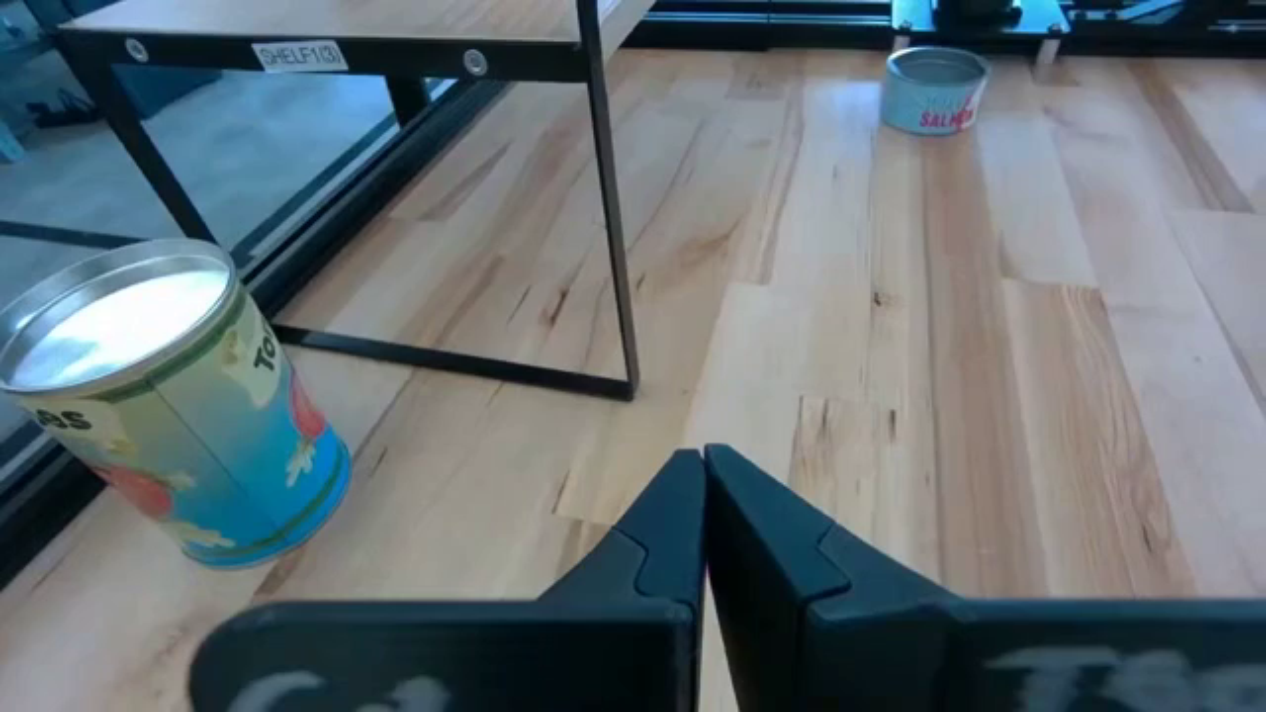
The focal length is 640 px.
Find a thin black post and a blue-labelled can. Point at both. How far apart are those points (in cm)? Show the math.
Thin black post: at (600, 119), depth: about 19.2 cm
Blue-labelled can: at (147, 372), depth: about 17.1 cm
Offset across the image: about 14.3 cm
Depth offset = 19.2 - 17.1 = 2.1 cm
Straight-line distance = sqrt(offset across the image^2 + depth offset^2) = sqrt(14.3^2 + 2.1^2) = 14.5 cm
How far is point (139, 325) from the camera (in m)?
0.183
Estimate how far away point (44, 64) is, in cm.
259.6
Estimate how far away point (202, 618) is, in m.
0.220
